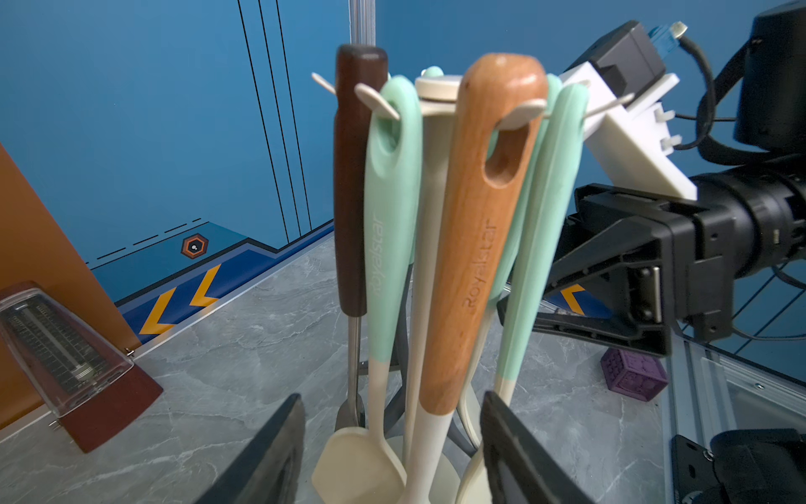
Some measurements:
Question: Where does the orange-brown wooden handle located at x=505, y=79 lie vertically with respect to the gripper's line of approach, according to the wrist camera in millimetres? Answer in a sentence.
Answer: Seen from the wrist camera, the orange-brown wooden handle located at x=505, y=79 sits off the gripper axis vertically, at 91mm up.

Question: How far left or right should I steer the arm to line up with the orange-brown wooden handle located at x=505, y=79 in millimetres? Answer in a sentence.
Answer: Relative to the jaws, the side-to-side position of the orange-brown wooden handle located at x=505, y=79 is 25mm right.

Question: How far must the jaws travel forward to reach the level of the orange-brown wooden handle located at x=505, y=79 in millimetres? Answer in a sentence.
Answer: Depth-wise, along the approach, the orange-brown wooden handle located at x=505, y=79 lies in front of the fingers by 12mm.

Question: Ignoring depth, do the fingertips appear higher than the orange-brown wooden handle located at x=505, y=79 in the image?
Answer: No.

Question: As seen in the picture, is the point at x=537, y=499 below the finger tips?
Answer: Yes.

